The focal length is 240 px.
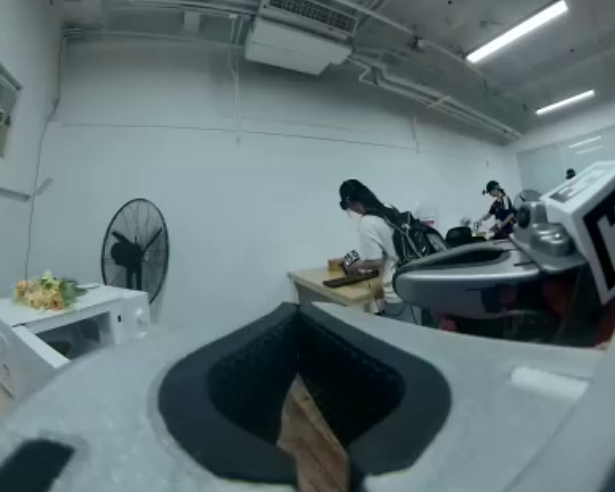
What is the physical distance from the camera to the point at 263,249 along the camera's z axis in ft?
7.495

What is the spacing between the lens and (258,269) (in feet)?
7.479

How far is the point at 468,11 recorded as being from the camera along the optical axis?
1.762 m

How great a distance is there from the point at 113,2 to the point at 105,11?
17.4cm

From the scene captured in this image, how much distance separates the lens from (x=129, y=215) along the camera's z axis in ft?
4.506

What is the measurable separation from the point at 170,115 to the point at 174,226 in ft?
3.358

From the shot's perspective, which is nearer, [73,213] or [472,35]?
[73,213]

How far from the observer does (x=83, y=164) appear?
1459 mm

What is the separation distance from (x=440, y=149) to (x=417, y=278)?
4.352 metres

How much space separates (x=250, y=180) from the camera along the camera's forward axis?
217.3 centimetres

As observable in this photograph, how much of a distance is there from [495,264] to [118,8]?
2746mm

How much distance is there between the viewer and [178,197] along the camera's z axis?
1.889 meters

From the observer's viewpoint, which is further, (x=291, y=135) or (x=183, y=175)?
(x=291, y=135)

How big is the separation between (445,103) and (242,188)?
3.319 meters

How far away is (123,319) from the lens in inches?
26.40

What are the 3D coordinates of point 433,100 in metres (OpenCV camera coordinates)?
(1.858, -1.994, 2.816)

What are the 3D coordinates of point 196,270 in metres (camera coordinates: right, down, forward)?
(-0.961, 0.243, 2.014)

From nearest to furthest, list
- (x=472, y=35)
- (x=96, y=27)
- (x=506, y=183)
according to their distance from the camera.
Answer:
(x=96, y=27)
(x=472, y=35)
(x=506, y=183)

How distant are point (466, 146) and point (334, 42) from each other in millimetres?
3715

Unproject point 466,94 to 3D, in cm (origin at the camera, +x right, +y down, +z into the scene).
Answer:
(296.7, -257.9, 334.3)

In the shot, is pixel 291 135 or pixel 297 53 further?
pixel 291 135

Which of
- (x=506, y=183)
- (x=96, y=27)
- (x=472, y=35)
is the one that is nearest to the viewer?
(x=96, y=27)

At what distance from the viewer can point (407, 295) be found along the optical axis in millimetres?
180
